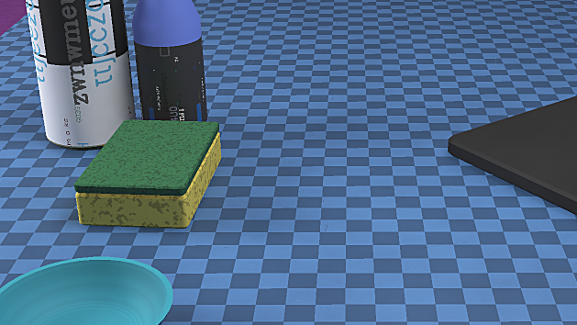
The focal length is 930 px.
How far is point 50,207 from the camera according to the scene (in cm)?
59.7

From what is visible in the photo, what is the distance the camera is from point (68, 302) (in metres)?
0.482

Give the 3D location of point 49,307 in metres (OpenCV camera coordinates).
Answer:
(-0.121, 0.074, 0.478)

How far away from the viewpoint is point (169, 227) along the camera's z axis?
0.564m

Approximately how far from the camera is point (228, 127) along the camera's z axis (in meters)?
0.711

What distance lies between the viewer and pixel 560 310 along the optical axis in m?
0.470

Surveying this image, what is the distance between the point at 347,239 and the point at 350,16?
0.480m

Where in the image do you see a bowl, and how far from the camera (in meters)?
(77, 313), 0.477 meters

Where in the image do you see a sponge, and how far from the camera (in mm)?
(149, 174), 568 mm

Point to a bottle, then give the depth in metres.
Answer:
(168, 45), 0.639 metres

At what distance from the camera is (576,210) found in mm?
559

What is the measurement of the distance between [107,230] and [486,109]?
1.058 ft

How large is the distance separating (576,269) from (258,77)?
1.257ft

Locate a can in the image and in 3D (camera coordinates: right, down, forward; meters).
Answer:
[80,52], at (-0.143, -0.075, 0.644)

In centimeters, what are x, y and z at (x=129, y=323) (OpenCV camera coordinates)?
(-7.9, 8.0, 46.7)

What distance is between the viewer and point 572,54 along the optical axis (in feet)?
2.780

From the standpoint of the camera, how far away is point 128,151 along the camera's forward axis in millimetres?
603
